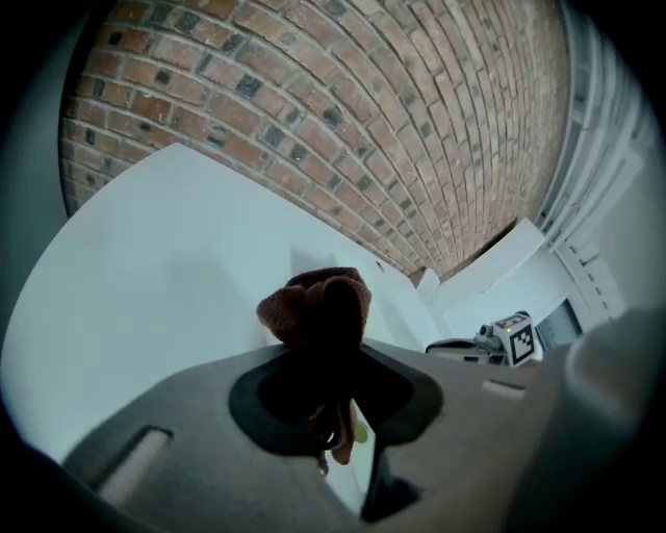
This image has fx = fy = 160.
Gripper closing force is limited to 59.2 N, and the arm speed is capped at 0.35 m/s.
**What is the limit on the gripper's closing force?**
The closing force is limited to 59.2 N.

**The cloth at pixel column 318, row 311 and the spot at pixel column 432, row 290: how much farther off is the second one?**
By about 111.4 cm.

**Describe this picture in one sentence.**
A gripper holds a bunched-up brown cloth in front of a white surface, with a brick wall behind it and another device with a black-and-white marker off to the right.

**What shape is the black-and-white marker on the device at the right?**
The marker is roughly square.

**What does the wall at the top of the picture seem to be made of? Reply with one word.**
Brick

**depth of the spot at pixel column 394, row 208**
The camera is 52.7 cm from the spot at pixel column 394, row 208.

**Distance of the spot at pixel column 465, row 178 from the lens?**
About 47.7 cm from the camera.

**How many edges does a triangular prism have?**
Nine edges

